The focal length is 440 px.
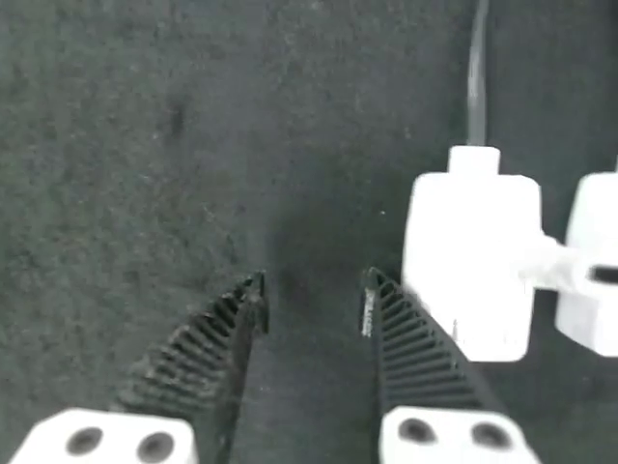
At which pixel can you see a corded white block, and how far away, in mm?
(474,247), 112 mm

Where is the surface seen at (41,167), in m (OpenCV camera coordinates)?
(-0.071, -0.016, 0.119)

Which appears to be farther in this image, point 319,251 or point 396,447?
point 319,251

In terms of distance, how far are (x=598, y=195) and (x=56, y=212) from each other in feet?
0.486

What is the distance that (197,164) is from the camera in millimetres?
120

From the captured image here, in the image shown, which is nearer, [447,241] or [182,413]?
[182,413]

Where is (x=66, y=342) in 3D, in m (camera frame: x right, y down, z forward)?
(-0.070, 0.034, 0.129)

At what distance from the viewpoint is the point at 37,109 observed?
0.379ft

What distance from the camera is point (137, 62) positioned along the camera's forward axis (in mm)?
114

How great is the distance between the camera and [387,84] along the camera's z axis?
120mm

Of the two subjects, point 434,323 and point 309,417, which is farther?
point 309,417

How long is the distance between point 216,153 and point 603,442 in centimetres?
15.5

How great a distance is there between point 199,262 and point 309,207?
0.035m

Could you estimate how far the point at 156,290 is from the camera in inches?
4.99

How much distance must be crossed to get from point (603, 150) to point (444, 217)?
56 millimetres

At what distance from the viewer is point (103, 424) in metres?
0.076

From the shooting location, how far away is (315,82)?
119mm

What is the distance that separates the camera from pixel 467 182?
0.368 ft
